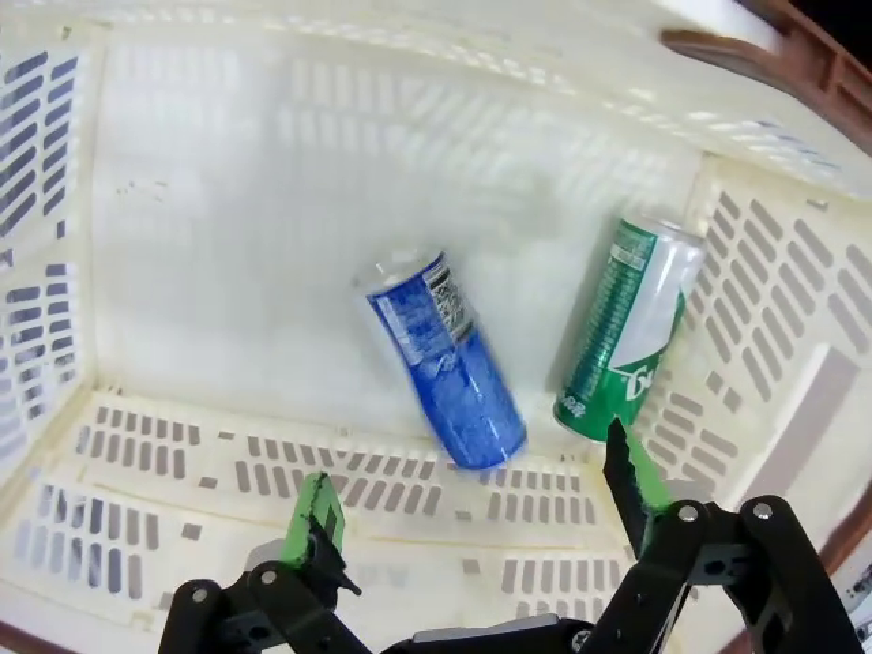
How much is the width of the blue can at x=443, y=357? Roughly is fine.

4 centimeters.

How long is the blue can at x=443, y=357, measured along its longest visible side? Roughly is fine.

14 centimeters.

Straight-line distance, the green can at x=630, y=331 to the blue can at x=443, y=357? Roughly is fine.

10 centimeters.

